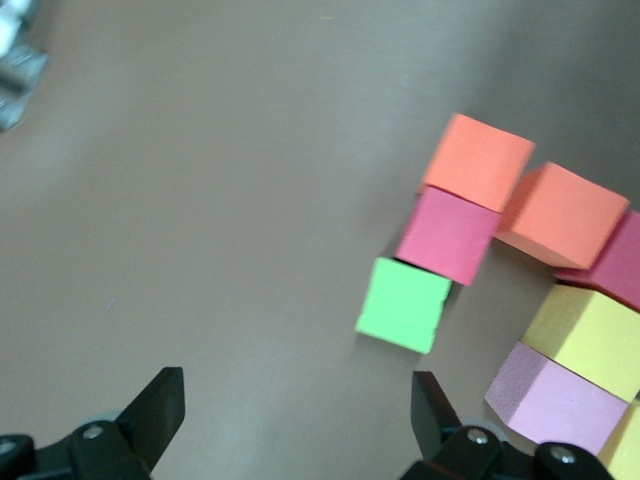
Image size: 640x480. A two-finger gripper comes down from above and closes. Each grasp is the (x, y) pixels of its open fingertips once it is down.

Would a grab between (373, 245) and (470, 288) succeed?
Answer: Yes

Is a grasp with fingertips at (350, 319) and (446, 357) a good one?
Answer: No

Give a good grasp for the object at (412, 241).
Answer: [[396, 216], [484, 263]]

